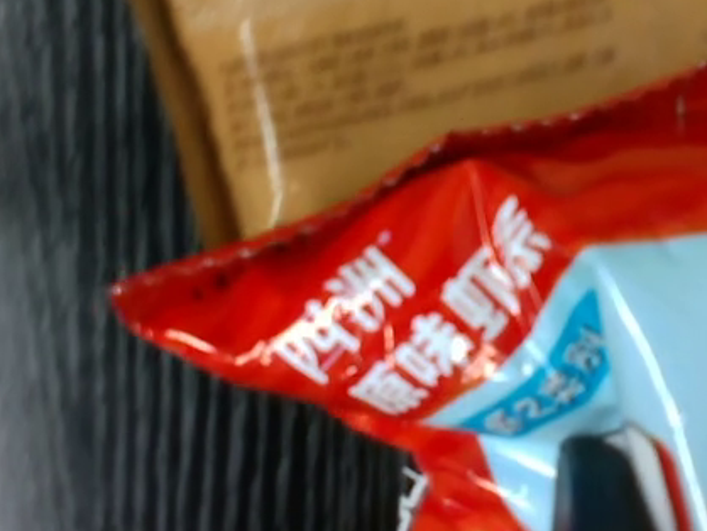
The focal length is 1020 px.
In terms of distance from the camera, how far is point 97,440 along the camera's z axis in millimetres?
165

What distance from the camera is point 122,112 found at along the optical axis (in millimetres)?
155

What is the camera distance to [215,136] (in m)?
0.15

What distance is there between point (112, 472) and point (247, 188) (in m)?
0.05

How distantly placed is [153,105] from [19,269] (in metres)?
0.03

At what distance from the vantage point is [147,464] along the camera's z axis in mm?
165

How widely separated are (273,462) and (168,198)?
0.147 feet

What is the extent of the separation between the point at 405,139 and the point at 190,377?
1.99 inches

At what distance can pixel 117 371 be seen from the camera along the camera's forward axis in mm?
163

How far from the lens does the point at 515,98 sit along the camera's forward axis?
14.8 centimetres

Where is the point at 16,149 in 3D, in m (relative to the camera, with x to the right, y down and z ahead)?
(-0.051, -0.017, 0.157)

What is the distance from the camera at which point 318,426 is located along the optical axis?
16.3 centimetres

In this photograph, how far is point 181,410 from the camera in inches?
6.43

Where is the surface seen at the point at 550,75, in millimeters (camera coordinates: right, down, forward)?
(29, -28, 148)

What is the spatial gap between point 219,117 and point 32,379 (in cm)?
5.1

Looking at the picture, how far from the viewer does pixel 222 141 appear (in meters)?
0.15

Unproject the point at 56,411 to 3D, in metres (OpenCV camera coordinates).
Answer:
(-0.047, 0.023, 0.165)

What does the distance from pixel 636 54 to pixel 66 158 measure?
8.6 cm
